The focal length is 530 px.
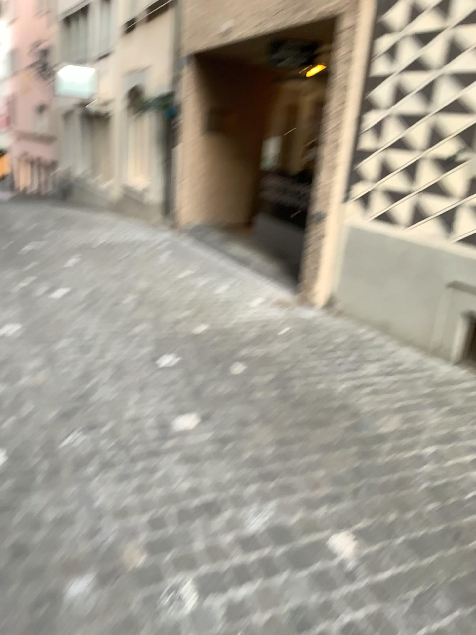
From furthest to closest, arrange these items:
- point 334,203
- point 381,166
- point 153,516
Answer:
point 334,203 > point 381,166 > point 153,516

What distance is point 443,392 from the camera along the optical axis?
322cm

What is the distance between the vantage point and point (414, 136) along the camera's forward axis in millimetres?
3721

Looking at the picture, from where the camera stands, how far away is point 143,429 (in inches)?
101

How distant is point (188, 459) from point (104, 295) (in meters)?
2.70

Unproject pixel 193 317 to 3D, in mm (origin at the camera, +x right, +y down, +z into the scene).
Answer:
(-369, 15, 4281)

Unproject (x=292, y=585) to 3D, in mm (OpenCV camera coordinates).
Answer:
(172, 869, 1708)

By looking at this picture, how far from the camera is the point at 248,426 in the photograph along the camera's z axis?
266 cm

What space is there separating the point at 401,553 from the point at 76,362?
2.19 metres

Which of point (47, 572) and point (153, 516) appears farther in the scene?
point (153, 516)

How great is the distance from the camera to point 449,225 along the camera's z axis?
3.50m

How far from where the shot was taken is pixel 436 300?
3.62 m

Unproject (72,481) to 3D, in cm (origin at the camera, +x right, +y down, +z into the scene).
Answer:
(-68, 67, 215)

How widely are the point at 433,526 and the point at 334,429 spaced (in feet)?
2.43

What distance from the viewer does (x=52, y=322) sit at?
3975mm

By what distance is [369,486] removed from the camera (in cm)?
224

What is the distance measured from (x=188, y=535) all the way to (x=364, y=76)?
11.7 feet

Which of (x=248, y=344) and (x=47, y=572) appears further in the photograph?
(x=248, y=344)

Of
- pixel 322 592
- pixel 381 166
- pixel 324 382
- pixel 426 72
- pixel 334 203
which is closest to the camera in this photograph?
pixel 322 592

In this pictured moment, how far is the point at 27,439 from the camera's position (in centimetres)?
241

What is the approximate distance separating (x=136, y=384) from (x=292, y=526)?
1379 millimetres

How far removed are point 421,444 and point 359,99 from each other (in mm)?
2771

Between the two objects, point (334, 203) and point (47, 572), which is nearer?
point (47, 572)
